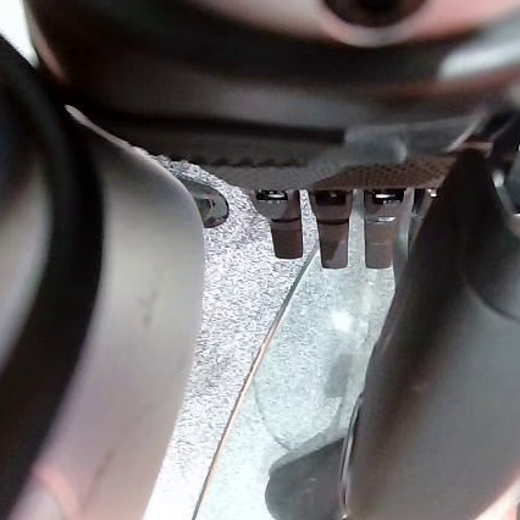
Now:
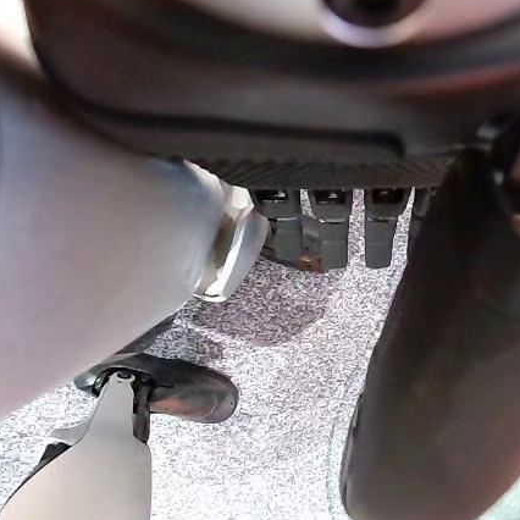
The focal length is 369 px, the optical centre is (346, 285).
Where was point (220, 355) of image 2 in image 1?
hidden
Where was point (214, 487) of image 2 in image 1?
hidden
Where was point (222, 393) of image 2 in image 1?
hidden
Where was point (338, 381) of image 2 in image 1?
[249, 315]
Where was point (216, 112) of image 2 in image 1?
on the gripper
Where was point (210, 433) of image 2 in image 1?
hidden
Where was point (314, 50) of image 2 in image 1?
on the gripper
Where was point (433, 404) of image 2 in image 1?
on the gripper
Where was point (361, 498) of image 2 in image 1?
on the gripper
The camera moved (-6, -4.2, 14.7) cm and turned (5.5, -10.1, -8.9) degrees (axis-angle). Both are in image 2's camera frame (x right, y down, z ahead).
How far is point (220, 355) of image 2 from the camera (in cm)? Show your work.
In image 1: hidden, so can't triangulate
Estimated depth ≈ 54.0 cm
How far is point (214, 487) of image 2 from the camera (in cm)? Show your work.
In image 1: hidden, so can't triangulate
Estimated depth ≈ 58.7 cm
